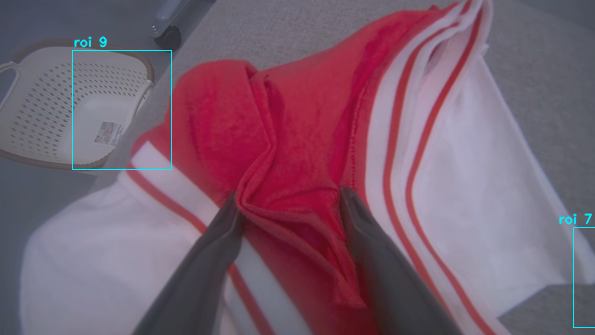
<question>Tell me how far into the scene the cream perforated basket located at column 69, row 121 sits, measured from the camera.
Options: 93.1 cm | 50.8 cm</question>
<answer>50.8 cm</answer>
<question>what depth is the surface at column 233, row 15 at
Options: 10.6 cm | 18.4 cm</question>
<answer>18.4 cm</answer>
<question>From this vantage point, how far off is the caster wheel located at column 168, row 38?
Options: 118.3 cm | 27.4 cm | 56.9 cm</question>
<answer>56.9 cm</answer>
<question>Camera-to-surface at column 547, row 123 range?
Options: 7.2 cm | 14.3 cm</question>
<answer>14.3 cm</answer>
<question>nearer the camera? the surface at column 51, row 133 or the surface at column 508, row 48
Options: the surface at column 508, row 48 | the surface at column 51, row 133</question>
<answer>the surface at column 508, row 48</answer>
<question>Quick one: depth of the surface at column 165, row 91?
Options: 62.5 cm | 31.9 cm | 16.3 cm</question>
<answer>16.3 cm</answer>
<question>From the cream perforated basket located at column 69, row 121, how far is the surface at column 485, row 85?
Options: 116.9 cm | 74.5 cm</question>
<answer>74.5 cm</answer>
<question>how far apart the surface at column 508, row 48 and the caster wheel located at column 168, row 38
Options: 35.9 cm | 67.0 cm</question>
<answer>67.0 cm</answer>
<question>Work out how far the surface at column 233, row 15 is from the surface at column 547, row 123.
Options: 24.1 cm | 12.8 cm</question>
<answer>24.1 cm</answer>
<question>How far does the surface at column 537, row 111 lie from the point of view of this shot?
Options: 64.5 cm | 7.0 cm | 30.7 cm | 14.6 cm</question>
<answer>14.6 cm</answer>
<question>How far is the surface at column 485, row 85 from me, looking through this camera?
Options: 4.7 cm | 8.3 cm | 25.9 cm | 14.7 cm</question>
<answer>14.7 cm</answer>
